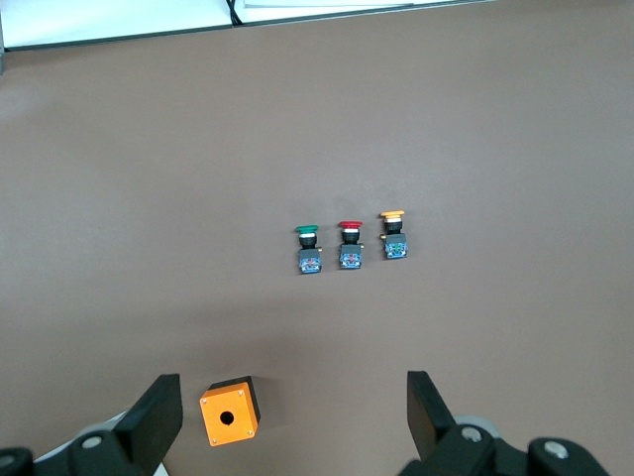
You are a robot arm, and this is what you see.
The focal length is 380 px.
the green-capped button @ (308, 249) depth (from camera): 63 centimeters
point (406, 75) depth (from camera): 65 centimeters
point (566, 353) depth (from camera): 65 centimeters
